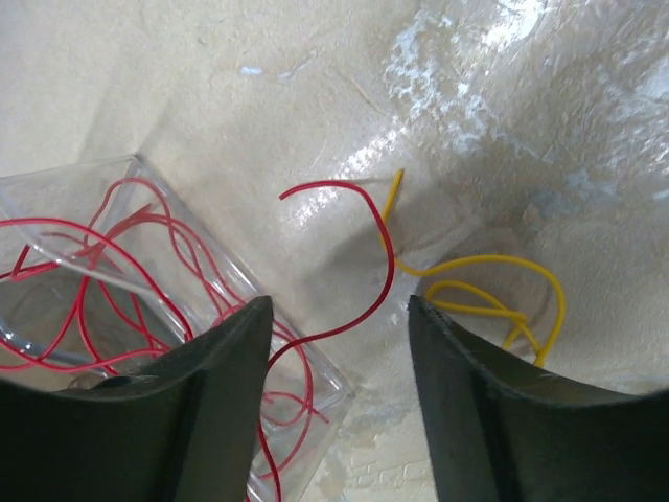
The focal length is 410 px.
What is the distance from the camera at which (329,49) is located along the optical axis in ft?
0.425

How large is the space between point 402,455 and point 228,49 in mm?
186

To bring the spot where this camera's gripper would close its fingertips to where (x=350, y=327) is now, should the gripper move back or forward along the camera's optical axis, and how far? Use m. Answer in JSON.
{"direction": "forward", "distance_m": 0.024}

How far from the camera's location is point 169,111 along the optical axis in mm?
170

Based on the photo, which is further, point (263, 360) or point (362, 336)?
point (362, 336)

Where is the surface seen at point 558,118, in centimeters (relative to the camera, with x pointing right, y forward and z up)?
(5.8, 10.9, 3.7)

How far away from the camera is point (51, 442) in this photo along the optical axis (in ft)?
0.140

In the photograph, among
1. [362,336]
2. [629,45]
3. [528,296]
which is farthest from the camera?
[362,336]

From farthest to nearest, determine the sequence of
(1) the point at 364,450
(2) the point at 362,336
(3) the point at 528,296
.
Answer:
1. (1) the point at 364,450
2. (2) the point at 362,336
3. (3) the point at 528,296

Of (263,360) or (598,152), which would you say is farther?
(263,360)

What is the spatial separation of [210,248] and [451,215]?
11.3 centimetres

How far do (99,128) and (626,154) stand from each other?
0.696ft

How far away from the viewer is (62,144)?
213 millimetres

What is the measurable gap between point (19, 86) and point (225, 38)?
0.464ft

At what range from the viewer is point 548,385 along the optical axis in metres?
0.069

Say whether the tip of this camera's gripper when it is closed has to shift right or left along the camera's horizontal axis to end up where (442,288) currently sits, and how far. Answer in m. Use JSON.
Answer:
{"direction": "right", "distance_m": 0.037}

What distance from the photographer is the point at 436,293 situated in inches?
5.83

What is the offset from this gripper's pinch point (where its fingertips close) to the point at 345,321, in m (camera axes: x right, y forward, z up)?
(0.003, 0.024, -0.009)

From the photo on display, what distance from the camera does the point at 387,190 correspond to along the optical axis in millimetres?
140

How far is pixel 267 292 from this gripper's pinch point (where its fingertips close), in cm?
5.0

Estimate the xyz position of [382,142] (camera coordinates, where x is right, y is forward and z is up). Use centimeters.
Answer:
(1.3, 13.4, 3.7)

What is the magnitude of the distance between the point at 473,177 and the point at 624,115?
0.040 m

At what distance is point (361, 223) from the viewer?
0.493ft

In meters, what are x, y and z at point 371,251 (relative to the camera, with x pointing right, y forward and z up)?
(0.011, 0.153, 0.002)

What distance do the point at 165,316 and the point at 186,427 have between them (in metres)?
0.180

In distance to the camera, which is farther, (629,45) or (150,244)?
(150,244)

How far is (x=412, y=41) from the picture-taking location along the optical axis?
0.118m
